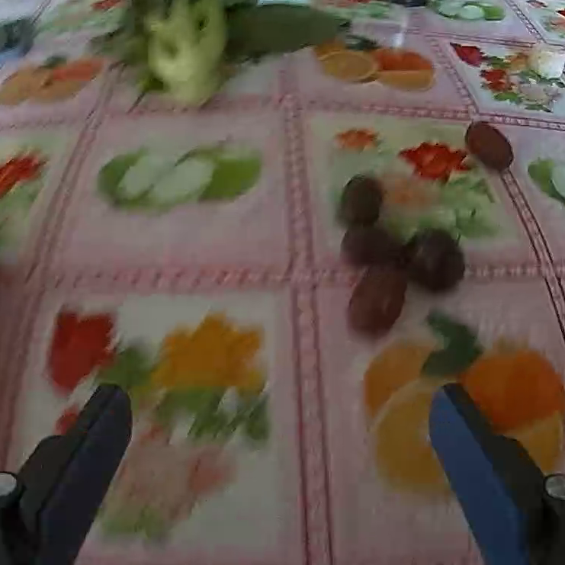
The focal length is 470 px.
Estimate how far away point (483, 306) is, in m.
0.189
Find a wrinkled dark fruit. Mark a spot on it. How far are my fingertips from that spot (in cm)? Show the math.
Where the fingertips would meet: at (278, 385), depth ≈ 13.1 cm
Wrinkled dark fruit: at (376, 302), depth ≈ 17.3 cm
Ahead = object depth - fingertip depth = 17.3 - 13.1 = 4.2 cm
Right of the fingertips ≈ 3.7 cm
Down from the fingertips ≈ -2.0 cm
Total distance = sqrt(ahead^2 + right^2 + down^2) = sqrt(4.2^2 + 3.7^2 + (-2.0)^2) = 5.9 cm
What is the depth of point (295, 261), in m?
0.201
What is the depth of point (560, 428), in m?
0.156
